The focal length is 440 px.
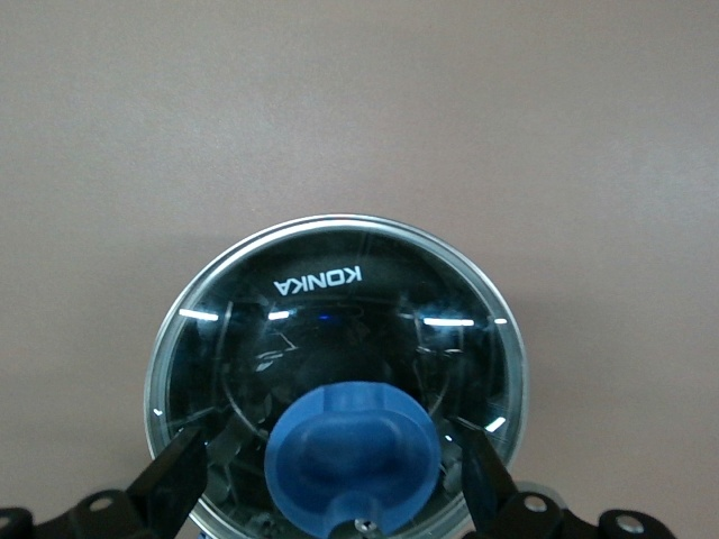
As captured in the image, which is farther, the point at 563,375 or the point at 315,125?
the point at 563,375

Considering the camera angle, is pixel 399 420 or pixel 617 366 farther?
pixel 617 366

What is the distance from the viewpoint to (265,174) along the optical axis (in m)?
0.265

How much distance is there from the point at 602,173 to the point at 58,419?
0.383 meters

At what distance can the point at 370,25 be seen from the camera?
25.9 cm

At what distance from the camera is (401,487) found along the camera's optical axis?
0.159 meters

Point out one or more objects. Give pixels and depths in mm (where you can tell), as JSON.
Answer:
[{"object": "glass lid", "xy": [337, 337]}, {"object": "blue knob", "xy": [351, 460], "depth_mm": 157}]

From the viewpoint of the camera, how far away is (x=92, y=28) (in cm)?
24.4

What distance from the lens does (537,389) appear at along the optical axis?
0.299 m

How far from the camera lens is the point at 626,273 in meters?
0.294

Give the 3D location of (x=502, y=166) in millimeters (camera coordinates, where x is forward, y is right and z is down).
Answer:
(277, 89, -69)

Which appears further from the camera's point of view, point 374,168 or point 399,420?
point 374,168

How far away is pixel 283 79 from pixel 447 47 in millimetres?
102

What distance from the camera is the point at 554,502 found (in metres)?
0.104

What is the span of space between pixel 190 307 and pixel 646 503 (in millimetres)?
349

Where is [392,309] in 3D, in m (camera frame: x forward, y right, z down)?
(0.186, 0.013, 0.015)

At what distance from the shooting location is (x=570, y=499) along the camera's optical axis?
313 millimetres

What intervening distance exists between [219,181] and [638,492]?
1.199 feet
